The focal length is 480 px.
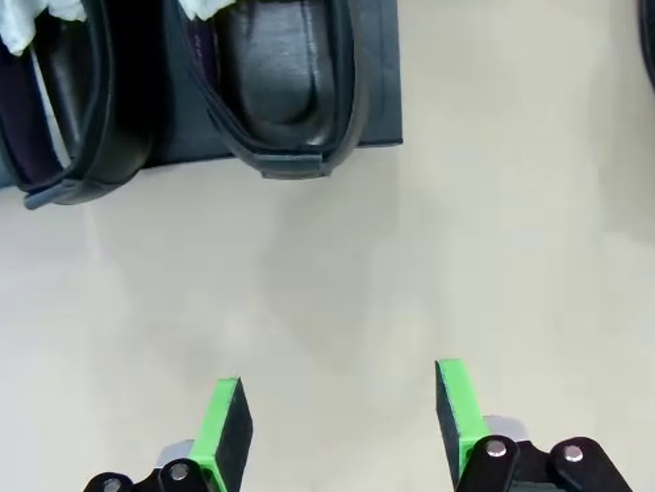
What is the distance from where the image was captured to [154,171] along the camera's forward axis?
32.3 centimetres

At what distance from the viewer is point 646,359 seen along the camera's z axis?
352 millimetres

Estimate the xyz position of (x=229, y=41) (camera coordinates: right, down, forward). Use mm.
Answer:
(-42, -88, 191)

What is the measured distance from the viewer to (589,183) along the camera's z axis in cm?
32.7

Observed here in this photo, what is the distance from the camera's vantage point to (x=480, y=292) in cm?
33.9

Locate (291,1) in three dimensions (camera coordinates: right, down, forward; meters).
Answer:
(-0.016, -0.105, 0.188)

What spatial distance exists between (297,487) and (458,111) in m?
0.323

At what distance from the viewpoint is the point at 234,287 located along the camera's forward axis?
33.7cm

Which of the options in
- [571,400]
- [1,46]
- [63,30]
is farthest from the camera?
[571,400]

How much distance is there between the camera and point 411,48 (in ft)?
1.018

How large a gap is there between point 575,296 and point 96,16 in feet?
1.193

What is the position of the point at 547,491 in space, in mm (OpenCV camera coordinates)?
(47, 52, 85)

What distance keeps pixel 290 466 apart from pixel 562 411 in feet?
0.772

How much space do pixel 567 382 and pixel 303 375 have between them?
21.9cm

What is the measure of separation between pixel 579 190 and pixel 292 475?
1.060ft

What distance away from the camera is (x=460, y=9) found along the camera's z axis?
30.6 cm

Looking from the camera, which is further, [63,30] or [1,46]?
[63,30]

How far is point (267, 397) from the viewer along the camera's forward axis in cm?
35.2

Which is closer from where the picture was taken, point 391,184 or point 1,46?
point 1,46

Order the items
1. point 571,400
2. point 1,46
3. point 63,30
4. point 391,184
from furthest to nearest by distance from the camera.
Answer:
1. point 571,400
2. point 391,184
3. point 63,30
4. point 1,46

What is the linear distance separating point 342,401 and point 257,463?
0.092 meters

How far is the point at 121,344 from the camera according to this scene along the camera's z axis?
34.4 cm

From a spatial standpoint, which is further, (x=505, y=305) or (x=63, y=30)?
(x=505, y=305)
